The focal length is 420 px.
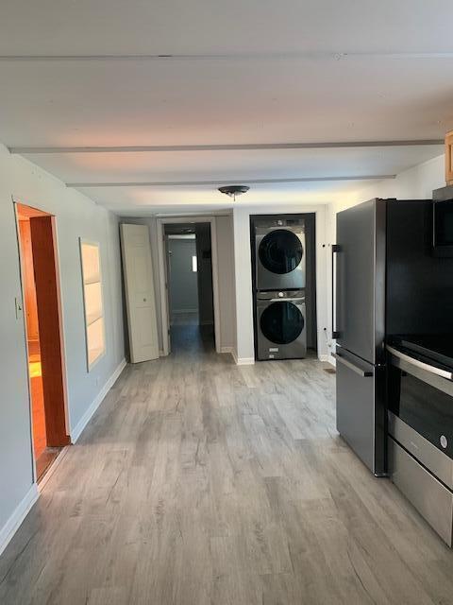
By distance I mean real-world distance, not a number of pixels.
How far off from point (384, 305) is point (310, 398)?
205 cm

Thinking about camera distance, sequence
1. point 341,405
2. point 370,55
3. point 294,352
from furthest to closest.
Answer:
point 294,352 → point 341,405 → point 370,55

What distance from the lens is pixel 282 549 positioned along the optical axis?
6.95ft

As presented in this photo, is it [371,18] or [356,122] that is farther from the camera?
[356,122]

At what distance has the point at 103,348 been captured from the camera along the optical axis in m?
4.77

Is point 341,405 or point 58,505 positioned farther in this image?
point 341,405

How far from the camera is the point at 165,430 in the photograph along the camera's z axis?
144 inches

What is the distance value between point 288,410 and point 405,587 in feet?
7.27

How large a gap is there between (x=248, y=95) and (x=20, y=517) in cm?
254

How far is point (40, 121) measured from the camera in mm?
2047

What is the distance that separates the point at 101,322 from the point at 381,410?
3.20m

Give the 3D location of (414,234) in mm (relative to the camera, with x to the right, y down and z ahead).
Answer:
(1150, -412, 2562)

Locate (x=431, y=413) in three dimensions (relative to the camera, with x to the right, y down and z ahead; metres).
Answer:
(1.06, 0.57, 2.18)

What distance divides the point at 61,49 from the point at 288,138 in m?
1.40

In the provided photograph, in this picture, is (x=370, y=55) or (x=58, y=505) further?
(x=58, y=505)

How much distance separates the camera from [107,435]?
3615mm

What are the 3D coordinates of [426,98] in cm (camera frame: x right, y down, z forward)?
(92, -94, 194)

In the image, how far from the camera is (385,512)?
94.5 inches

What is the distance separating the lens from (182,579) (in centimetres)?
194

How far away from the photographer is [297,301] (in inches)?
235

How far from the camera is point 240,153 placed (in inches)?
107

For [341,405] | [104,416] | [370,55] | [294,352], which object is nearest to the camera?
[370,55]

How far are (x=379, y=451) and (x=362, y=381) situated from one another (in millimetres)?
450
